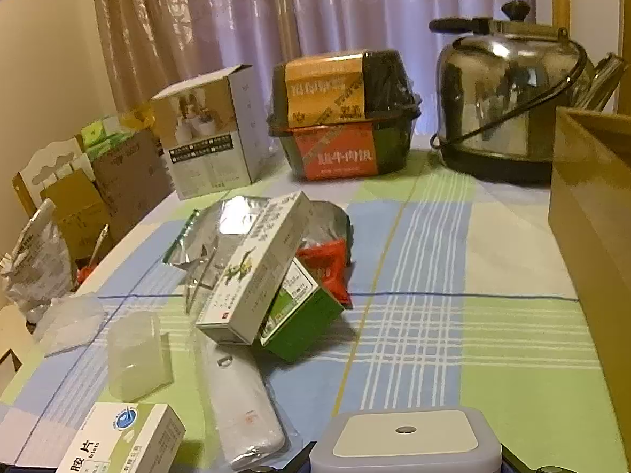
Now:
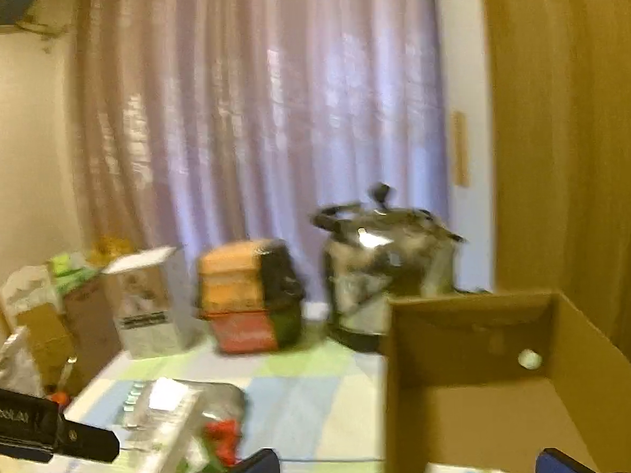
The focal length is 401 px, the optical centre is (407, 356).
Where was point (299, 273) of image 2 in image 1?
[410, 87]
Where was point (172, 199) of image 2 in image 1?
[220, 55]
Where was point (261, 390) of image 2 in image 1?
[367, 216]
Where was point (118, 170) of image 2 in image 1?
[154, 36]
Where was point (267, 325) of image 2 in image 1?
[369, 143]
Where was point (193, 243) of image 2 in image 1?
hidden
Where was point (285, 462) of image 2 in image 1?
[422, 296]
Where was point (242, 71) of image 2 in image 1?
out of view
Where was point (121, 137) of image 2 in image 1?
[160, 2]
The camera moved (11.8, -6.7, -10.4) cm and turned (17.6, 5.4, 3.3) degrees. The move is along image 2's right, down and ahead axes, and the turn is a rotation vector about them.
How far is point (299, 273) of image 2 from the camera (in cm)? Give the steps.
Same point in image 1: (410, 87)
Lens distortion: too large to triangulate
Estimated depth ≈ 61.9 cm
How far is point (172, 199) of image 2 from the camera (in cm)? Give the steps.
Same point in image 1: (220, 55)
Lens distortion: too large to triangulate
Estimated depth ≈ 141.4 cm
